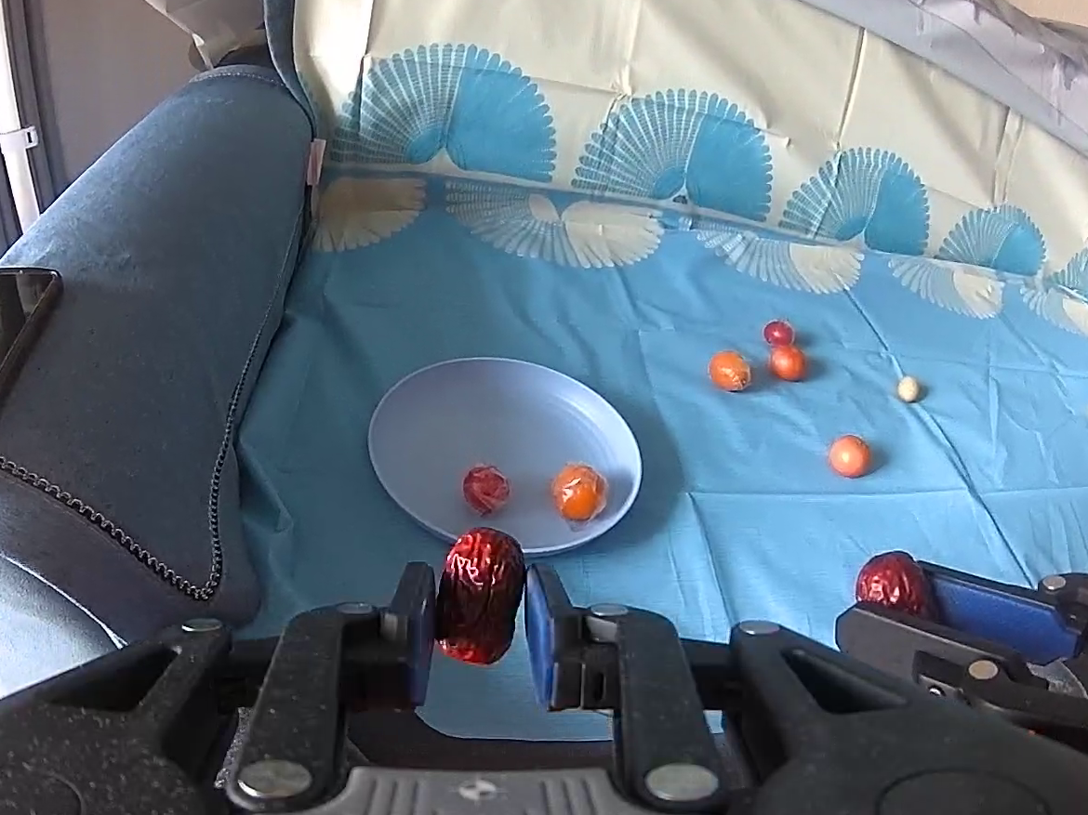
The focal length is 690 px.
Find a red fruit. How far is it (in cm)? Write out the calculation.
Location: (479, 598)
Opposite edges: (463, 662), (495, 530)
Apparent span = sqrt((495 - 463)^2 + (662 - 530)^2) = 136 px
Real span: about 2.9 cm
Depth = focal length * real span / apparent span = 690 * 2.9 / 136 = 14.7 cm
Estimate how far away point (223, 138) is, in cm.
58.0
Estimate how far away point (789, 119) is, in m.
0.787
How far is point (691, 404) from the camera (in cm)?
60.1
